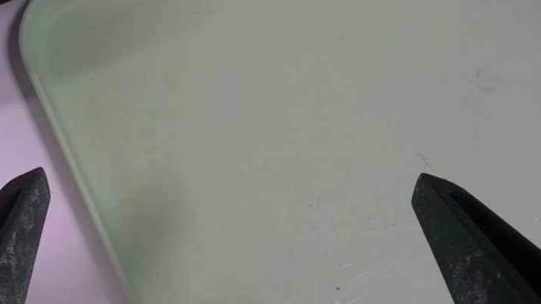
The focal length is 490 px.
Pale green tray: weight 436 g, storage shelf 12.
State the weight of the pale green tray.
The pale green tray weighs 436 g.
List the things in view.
A pale green tray-like object, a pinkish-purple surface and two dark gripper fingers are in view.
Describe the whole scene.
A pale green, smooth surface with a raised, rounded edge, like a tray, fills most of the view and looks empty apart from a few small specks and marks. A pinkish-purple surface shows along the left side. The dark, worn tips of the gripper's two fingers come in from the left and right edges.
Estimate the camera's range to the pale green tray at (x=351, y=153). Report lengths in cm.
25.1 centimeters.
